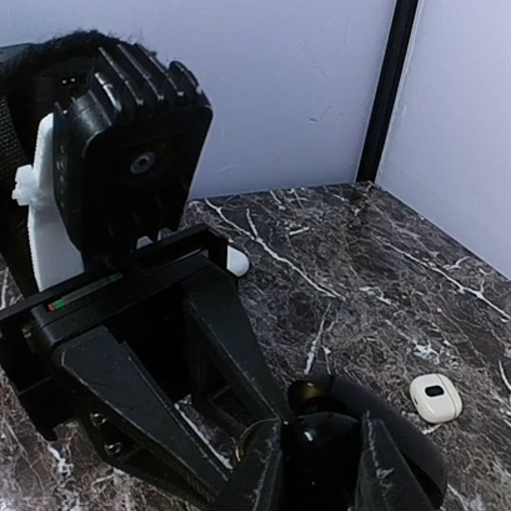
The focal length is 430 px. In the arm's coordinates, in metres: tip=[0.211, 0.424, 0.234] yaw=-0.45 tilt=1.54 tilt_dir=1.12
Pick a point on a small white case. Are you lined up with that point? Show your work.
Small white case: pixel (435, 395)
Where the gripper would land if lowered straight down: (320, 438)
Error right in the picture ~ 0.148 m
Error up in the picture ~ 0.193 m
Picture right, in the arm's axes = (cos(yaw), sin(yaw)) = (cos(-0.45), sin(-0.45)) = (0.900, -0.435)
Picture up, in the arm's axes = (-sin(yaw), cos(yaw)) = (0.435, 0.900)
Move = error right * picture right + error up * picture up = 0.148 * (0.900, -0.435) + 0.193 * (0.435, 0.900) = (0.217, 0.109) m
Goal = tip + move = (0.211, 0.424) + (0.217, 0.109) = (0.428, 0.533) m
Length of the move = sqrt(0.217**2 + 0.109**2) = 0.243 m
Lined up (within 0.02 m)? 0.243 >= 0.02, so no
